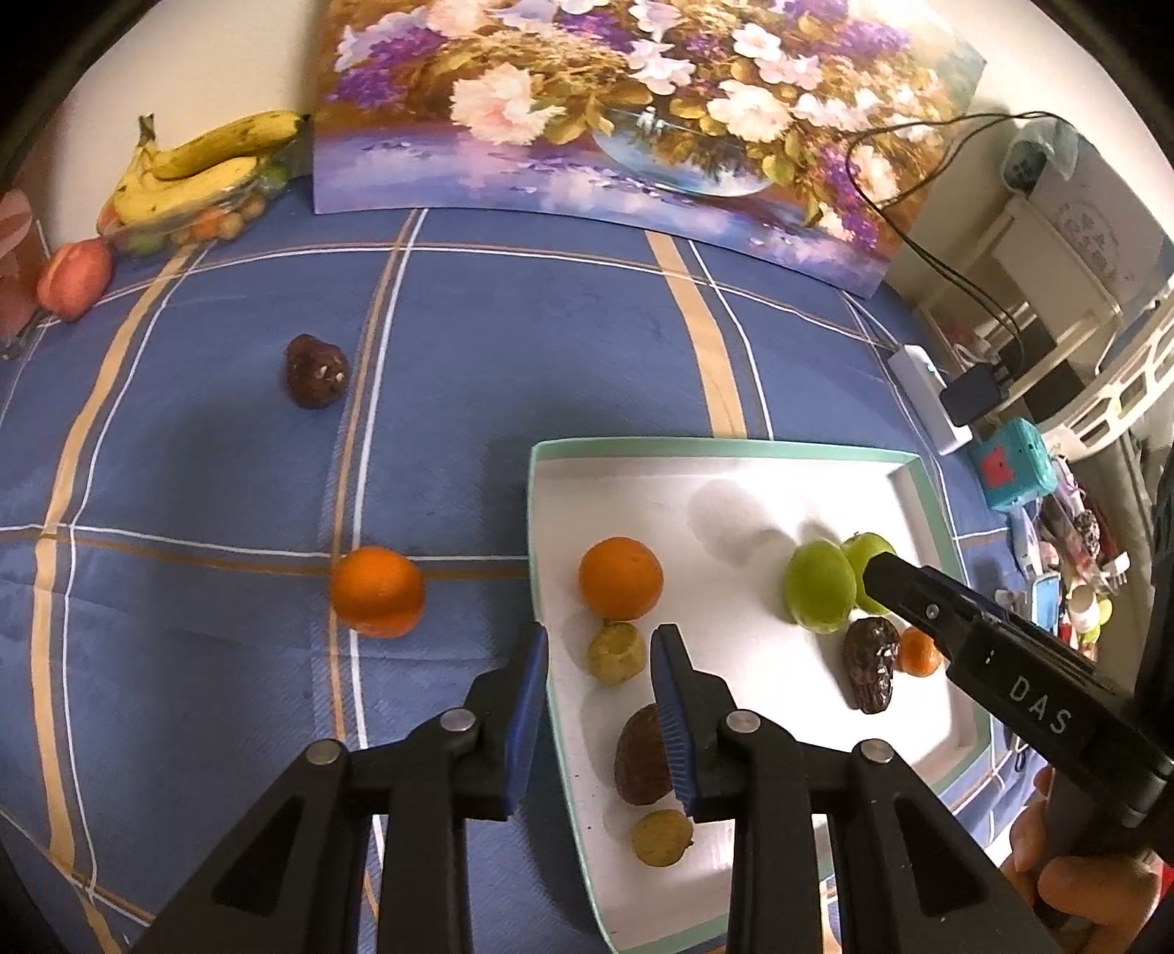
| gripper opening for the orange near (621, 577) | 1.3 inches |
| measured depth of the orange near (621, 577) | 6.8 inches |
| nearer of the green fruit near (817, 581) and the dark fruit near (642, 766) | the dark fruit |
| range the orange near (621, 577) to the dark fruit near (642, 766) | 2.9 inches |
